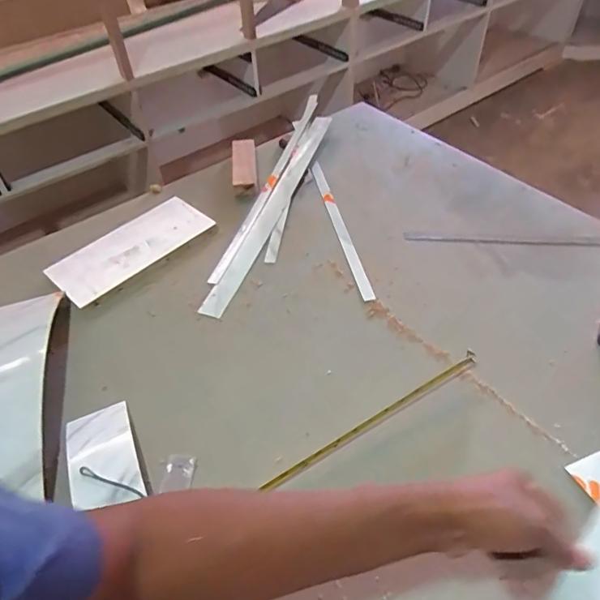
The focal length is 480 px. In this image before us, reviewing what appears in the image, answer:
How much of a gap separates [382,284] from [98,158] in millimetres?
1455

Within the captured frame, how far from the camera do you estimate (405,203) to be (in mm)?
996

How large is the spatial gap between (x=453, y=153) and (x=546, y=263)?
1.292 feet

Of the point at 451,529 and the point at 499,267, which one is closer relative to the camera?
the point at 451,529

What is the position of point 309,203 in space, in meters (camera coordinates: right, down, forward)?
(0.020, -0.203, 1.004)

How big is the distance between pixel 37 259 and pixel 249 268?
0.468 m

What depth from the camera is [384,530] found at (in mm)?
355

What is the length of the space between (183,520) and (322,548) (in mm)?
104

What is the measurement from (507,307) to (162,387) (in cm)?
56.3

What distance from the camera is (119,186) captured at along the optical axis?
239.2 cm

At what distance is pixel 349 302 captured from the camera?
804 mm

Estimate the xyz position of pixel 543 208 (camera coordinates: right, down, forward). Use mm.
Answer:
(472, -177, 930)

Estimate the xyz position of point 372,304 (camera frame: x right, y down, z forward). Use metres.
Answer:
(0.121, 0.007, 0.798)

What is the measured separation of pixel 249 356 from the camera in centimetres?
77.5

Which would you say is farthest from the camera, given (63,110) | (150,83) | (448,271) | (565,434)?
(150,83)

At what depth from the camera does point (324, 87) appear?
250.8cm

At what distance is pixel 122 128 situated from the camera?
1921 mm

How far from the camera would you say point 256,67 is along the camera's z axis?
2107mm

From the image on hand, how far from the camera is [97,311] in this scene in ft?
2.699

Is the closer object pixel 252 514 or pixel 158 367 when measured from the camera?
pixel 252 514

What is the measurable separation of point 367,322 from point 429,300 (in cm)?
11.4

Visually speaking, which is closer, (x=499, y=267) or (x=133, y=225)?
(x=499, y=267)

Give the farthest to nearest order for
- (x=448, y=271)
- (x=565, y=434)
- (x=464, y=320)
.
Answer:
(x=448, y=271) > (x=464, y=320) > (x=565, y=434)
